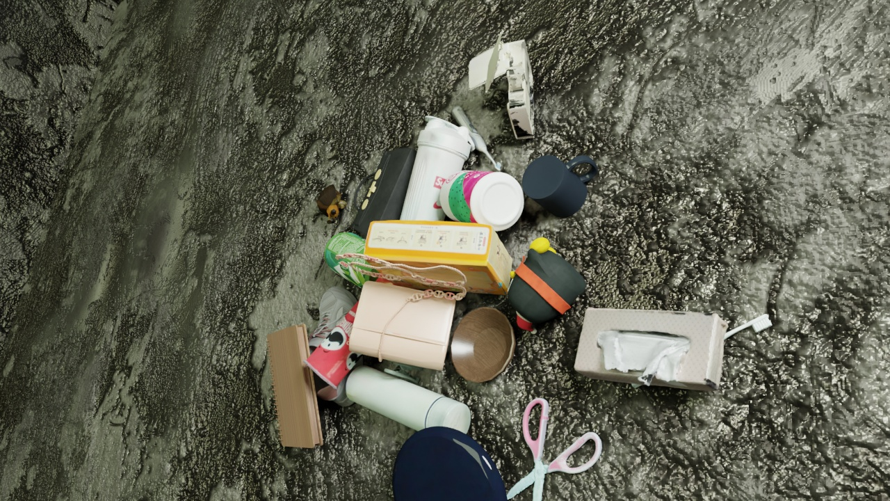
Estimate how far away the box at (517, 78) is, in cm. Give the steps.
Edges: (514, 41), (517, 139)
Real size ≈ 15.7 cm
Size in pixels = √((517 - 514)² + (139 - 41)²) = 98 px
Focal length ≈ 640 px
Distance = focal length × real size / size in pixels = 640 × 15.7 / 98 = 102.5 cm
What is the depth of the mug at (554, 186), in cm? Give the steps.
Edges: (523, 175), (597, 175)
Real size ≈ 11.2 cm
Size in pixels = 597 - 523 = 74 px
Distance = focal length × real size / size in pixels = 640 × 11.2 / 74 = 96.9 cm
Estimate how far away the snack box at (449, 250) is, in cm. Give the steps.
Edges: (365, 244), (512, 262)
Real size ≈ 22.9 cm
Size in pixels = √((512 - 365)² + (262 - 244)²) = 148 px
Distance = focal length × real size / size in pixels = 640 × 22.9 / 148 = 99.0 cm
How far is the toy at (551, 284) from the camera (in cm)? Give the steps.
Edges: (518, 326), (576, 270)
Real size ≈ 11.7 cm
Size in pixels = √((576 - 518)² + (326 - 270)²) = 81 px
Distance = focal length × real size / size in pixels = 640 × 11.7 / 81 = 92.4 cm
